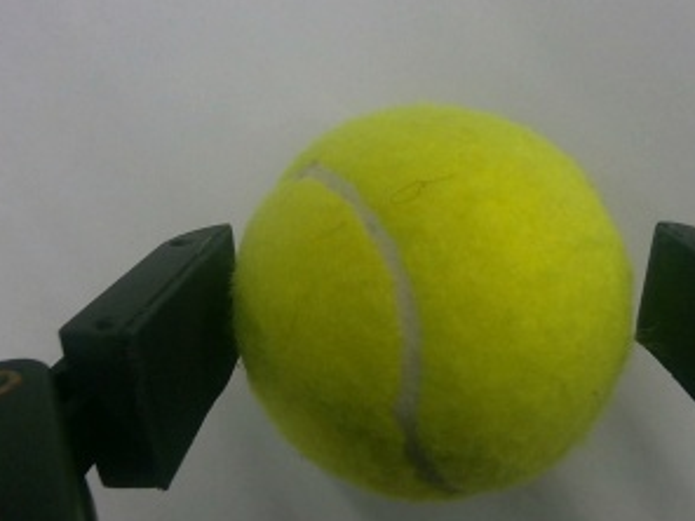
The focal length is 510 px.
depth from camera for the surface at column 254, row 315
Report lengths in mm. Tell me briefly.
The surface at column 254, row 315 lies at roughly 73 mm from the camera.
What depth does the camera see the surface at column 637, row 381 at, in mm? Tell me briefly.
The distance between the lens and the surface at column 637, row 381 is 114 mm.
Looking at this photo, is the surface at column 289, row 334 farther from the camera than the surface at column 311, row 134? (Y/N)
N.
